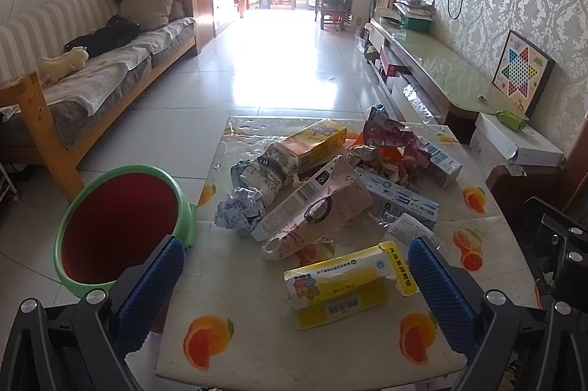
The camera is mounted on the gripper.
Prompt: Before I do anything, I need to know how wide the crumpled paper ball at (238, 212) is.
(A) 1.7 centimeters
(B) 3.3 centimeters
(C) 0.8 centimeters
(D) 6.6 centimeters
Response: D

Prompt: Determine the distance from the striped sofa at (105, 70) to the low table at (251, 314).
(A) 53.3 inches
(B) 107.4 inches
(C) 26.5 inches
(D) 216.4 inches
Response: A

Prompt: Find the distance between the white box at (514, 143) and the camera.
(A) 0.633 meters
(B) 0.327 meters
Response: A

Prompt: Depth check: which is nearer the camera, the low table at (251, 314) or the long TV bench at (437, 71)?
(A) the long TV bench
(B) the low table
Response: B

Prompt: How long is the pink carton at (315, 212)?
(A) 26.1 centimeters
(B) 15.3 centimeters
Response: B

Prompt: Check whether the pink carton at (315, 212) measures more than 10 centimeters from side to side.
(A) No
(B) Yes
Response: A

